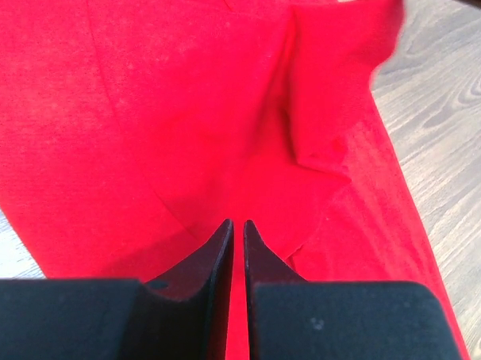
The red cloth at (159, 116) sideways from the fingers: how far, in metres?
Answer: left 0.044m
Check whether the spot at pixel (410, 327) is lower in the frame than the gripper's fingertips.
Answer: yes
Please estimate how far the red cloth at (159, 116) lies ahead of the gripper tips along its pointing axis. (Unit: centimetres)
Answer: 5.7cm
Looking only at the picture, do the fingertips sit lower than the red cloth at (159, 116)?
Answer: yes
